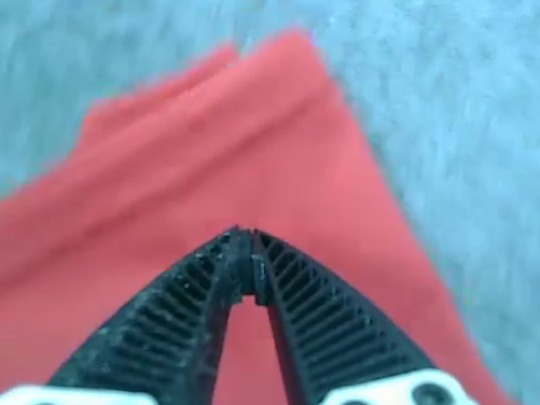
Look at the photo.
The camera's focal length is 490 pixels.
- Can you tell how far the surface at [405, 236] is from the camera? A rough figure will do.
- 184 millimeters.
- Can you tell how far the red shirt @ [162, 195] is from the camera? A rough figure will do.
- 177 millimeters.
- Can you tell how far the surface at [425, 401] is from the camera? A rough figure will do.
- 79 millimeters.
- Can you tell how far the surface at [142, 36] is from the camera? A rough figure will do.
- 177 millimeters.
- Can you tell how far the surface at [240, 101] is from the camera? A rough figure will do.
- 176 millimeters.
